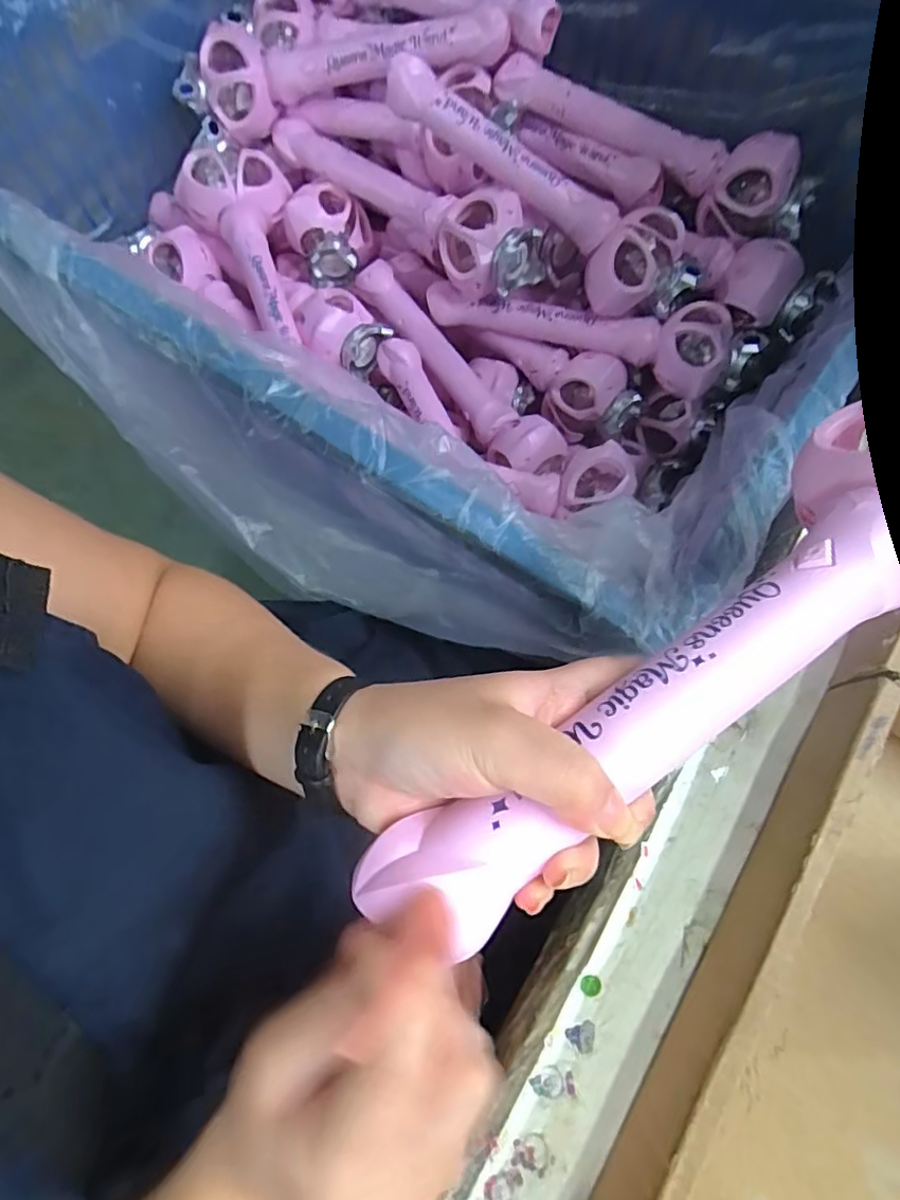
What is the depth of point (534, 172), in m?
0.588
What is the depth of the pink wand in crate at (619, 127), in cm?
65.5
